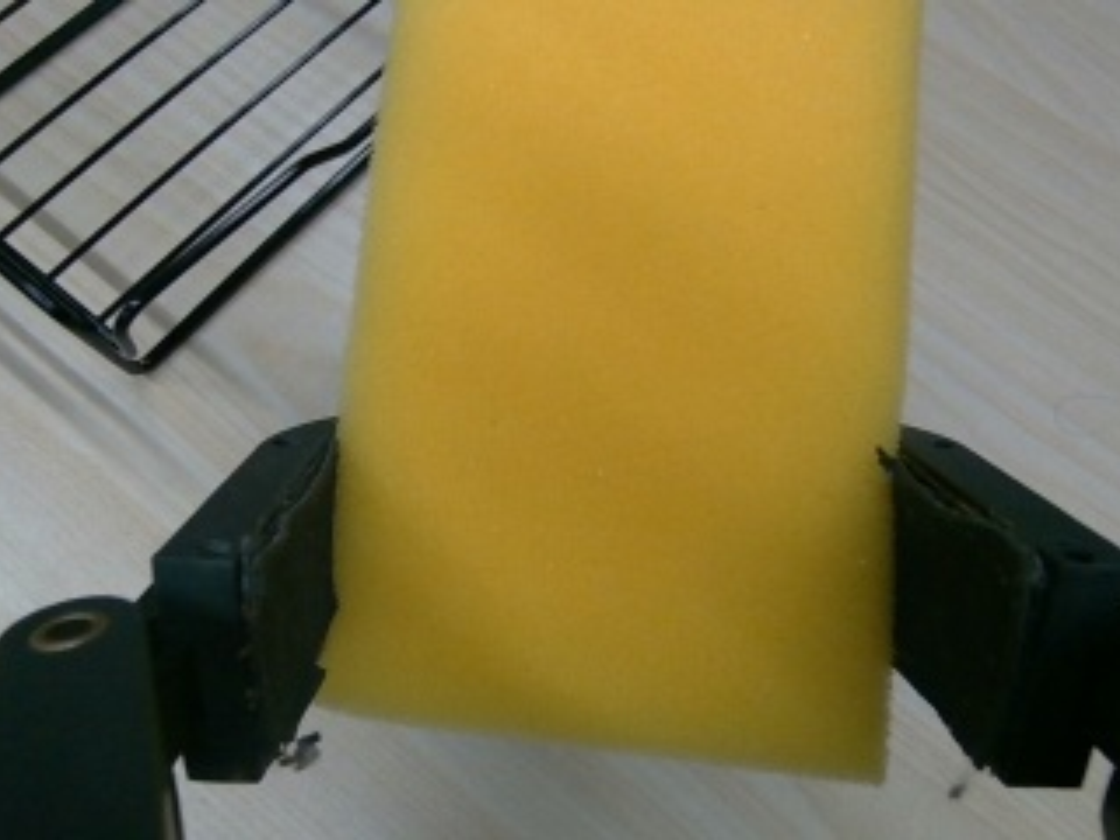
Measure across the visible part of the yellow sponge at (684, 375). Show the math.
Actual span ≈ 6.5 cm
Endpoints: (351, 355), (896, 389)
Span in pixels = √((896 − 351)² + (389 − 355)²) = 546 px
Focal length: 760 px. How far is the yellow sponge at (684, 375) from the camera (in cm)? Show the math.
Distance = focal length × actual span / span in pixels = 760 × 6.5 / 546 = 9.0 cm
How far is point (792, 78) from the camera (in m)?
0.091
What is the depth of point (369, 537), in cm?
9.1
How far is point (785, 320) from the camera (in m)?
0.089
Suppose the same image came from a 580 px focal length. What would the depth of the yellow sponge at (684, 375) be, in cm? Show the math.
Distance = focal length × actual span / span in pixels = 580 × 6.5 / 546 = 6.9 cm
